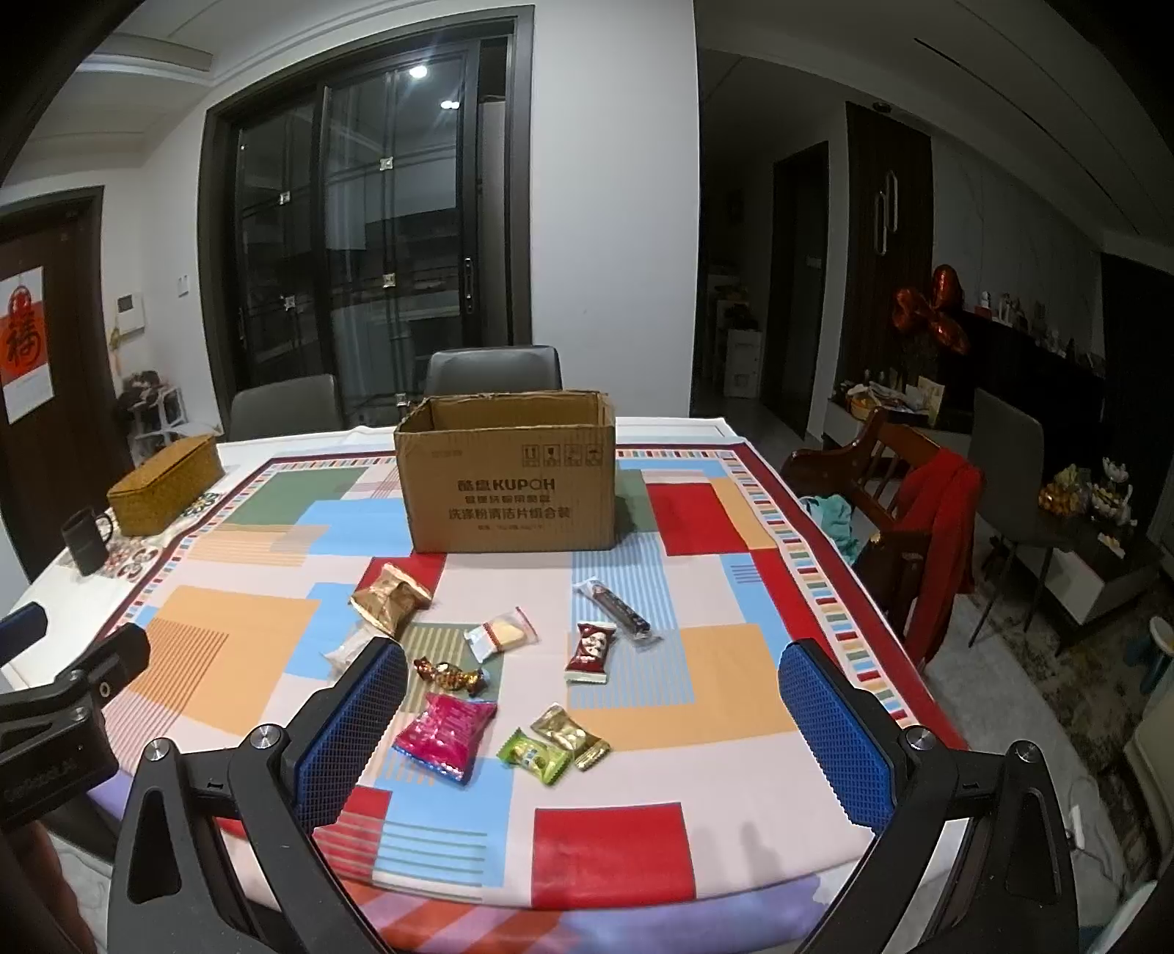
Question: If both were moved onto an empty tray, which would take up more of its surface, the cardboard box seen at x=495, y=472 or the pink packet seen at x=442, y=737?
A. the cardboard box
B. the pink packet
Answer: A

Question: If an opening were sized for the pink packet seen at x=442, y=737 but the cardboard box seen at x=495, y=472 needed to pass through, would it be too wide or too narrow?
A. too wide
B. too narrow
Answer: B

